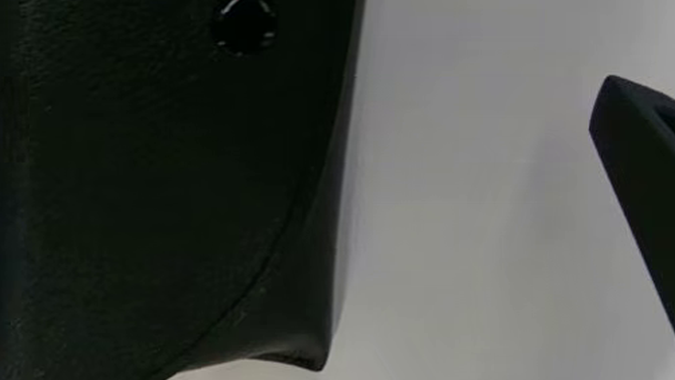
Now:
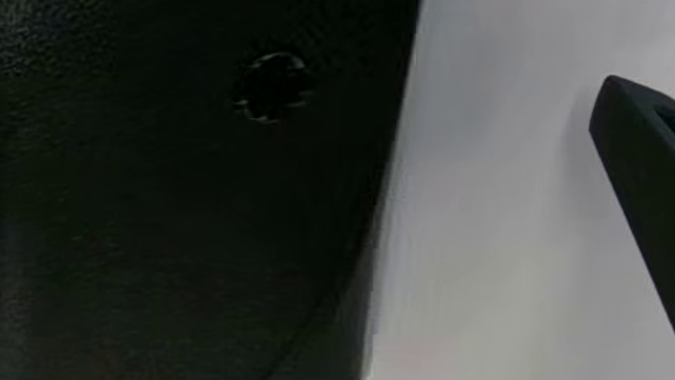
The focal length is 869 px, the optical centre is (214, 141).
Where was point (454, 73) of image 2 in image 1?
[430, 49]
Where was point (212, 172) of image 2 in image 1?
[208, 113]
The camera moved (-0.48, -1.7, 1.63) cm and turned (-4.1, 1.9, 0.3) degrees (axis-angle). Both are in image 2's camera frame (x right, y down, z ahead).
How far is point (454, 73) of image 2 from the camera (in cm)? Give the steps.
Match in image 1: (430, 49)
Lens distortion: small
Without the rotation = (430, 49) rotated by (4.1, -1.9, -0.3) degrees = (401, -15)
Parallax in y = -15 - 73 = -88 px
Pixels from centre = -15 - 141 = -156 px
Depth = (focal length * move down - pixels from centre * move ahead) / parallax = (869 * (-1.7) - (-156) * 1.63) / (-88) = (-1477.3 - (-254.28)) / (-88) = -1223.02 / (-88) = 13.9 cm
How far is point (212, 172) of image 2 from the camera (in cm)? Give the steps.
Match in image 1: (208, 113)
Lens distortion: small
Without the rotation = (208, 113) rotated by (4.1, -1.9, -0.3) degrees = (179, 51)
Parallax in y = 51 - 172 = -121 px
Pixels from centre = 51 - 141 = -90 px
Depth = (focal length * move down - pixels from centre * move ahead) / parallax = (869 * (-1.7) - (-90) * 1.63) / (-121) = (-1477.3 - (-146.7)) / (-121) = -1330.6 / (-121) = 11.0 cm
